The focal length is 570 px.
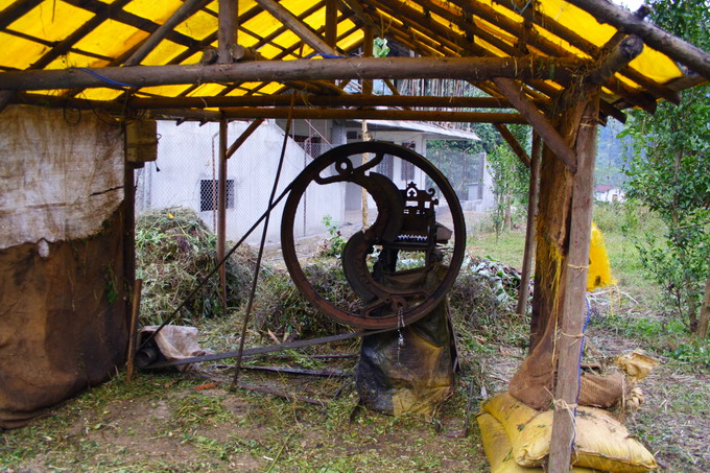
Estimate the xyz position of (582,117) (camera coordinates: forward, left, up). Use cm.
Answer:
(300, -119, 62)

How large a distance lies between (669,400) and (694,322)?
2.09 m

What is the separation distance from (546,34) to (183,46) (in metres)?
2.77

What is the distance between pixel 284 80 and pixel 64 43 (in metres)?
1.57

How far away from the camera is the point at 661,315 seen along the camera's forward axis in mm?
7156

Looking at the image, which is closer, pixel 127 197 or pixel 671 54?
pixel 671 54

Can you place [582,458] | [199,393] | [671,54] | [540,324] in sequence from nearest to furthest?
[671,54] < [582,458] < [540,324] < [199,393]

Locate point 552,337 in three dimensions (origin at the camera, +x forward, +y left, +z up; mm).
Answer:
(3400, -1175, -602)

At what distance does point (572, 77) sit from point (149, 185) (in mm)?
7508

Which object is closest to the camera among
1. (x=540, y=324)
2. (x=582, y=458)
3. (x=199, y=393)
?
(x=582, y=458)

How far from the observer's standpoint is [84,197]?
457 centimetres

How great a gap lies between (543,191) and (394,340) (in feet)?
5.57

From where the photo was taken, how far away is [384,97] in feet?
16.0

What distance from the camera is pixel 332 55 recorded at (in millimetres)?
3291

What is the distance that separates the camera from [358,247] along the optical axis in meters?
4.83

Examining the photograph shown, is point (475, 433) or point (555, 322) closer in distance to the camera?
point (555, 322)

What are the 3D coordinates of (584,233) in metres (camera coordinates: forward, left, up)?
(3.04, -1.22, 0.02)

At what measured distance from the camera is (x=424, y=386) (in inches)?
180

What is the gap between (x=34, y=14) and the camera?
335cm

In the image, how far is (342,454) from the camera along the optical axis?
12.9 feet

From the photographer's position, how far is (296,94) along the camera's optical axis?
4617 millimetres

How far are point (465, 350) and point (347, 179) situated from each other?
2.31 meters

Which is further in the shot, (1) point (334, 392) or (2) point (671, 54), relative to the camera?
(1) point (334, 392)
